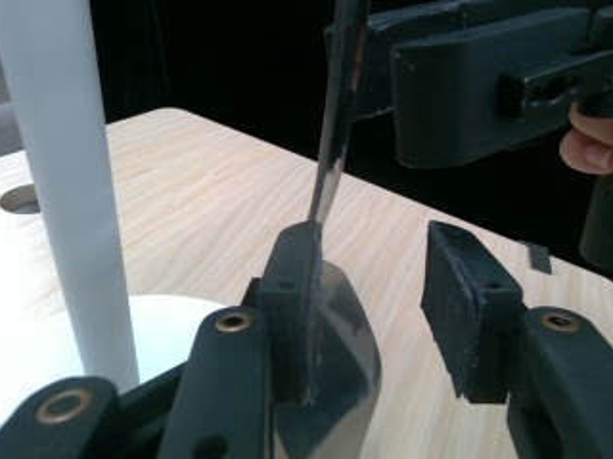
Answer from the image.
Find the distance between the point at (303, 297) and the point at (278, 106). (in cm)
About 116.4 cm.
Find the distance between the point at (188, 152) and the point at (481, 94). (in cm)
About 45.3 cm.
Find the distance between the point at (123, 79) and the point at (439, 320). (in cm)
About 139.6 cm.
From the camera's point of view, is the point at (188, 152) or the point at (303, 297) farther away?
The point at (188, 152) is the farther one.
farther from camera: the point at (439, 320) than the point at (246, 358)?
Yes.
Guess how far the point at (123, 79) is from the lens. (in cm)
Maybe 127.6 cm.
distance from camera to the point at (481, 94)? (in cm)
Close to 7.5 cm.
